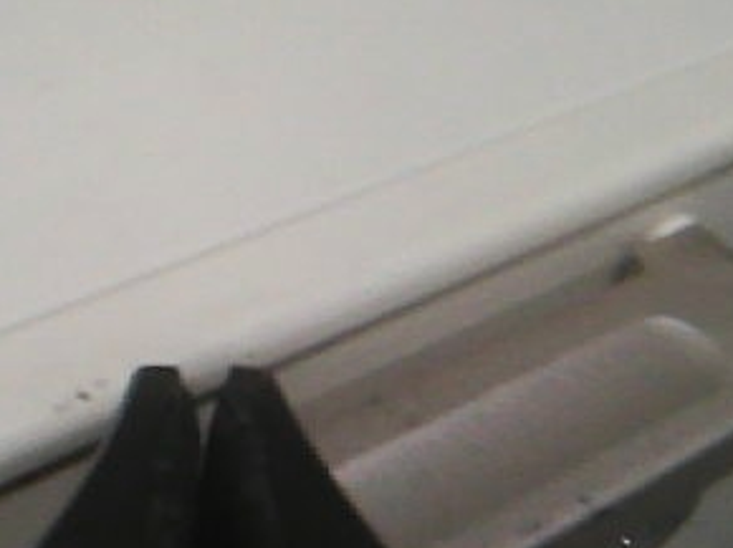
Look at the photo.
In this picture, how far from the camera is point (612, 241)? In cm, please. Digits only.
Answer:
16.3
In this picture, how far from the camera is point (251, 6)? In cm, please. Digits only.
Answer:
17.0
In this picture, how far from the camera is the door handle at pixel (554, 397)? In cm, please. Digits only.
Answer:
14.8
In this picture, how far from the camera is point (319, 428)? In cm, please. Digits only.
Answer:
14.1
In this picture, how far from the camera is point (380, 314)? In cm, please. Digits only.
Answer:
14.0
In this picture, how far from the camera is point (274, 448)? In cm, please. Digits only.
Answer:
9.7
